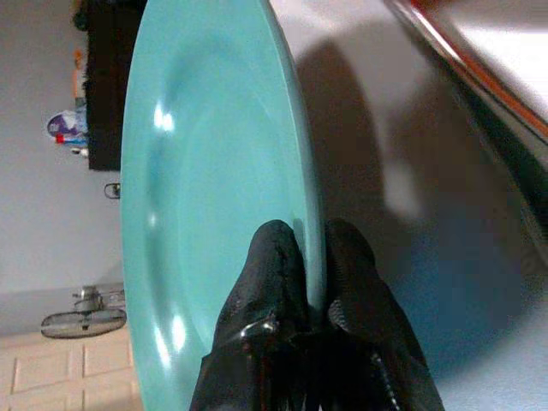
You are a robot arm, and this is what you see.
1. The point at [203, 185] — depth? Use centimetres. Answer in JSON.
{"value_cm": 17.7}
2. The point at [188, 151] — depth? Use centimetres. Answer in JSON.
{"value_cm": 18.8}
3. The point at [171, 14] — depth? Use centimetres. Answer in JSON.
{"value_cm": 14.8}
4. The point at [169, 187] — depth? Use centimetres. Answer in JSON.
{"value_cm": 21.0}
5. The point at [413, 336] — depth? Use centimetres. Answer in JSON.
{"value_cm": 6.4}
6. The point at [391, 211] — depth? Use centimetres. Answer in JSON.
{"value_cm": 12.2}
